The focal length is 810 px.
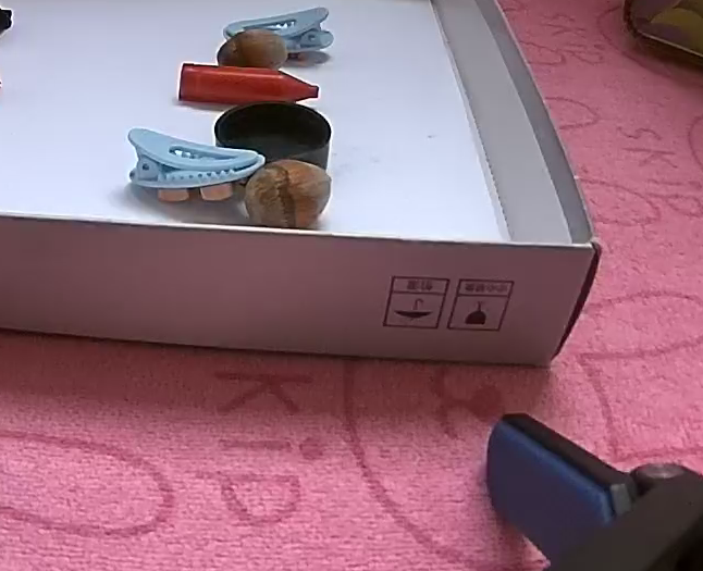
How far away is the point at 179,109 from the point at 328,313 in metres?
0.118

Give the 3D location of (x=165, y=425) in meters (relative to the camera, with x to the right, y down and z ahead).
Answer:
(-0.038, 0.029, 0.163)

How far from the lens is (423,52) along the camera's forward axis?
30.3cm

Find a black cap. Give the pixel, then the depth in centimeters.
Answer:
(274,137), 23.1 centimeters

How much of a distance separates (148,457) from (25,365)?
0.123 ft

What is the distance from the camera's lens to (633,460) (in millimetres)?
168

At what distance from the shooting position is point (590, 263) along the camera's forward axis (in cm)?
16.6

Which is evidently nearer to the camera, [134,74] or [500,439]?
[500,439]

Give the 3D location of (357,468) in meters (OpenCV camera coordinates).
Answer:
(0.002, 0.037, 0.161)

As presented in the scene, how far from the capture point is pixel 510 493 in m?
0.135

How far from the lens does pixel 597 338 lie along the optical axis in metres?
0.197

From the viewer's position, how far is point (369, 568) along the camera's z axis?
0.144 metres

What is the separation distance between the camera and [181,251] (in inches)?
6.27

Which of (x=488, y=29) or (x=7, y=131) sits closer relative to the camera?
(x=7, y=131)

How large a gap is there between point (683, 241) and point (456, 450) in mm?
112

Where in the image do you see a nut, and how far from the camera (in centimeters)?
(287, 195), 20.3 centimeters

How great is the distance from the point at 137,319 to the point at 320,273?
0.041m

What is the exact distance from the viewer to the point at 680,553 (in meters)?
0.080

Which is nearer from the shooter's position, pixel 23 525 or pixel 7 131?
pixel 23 525
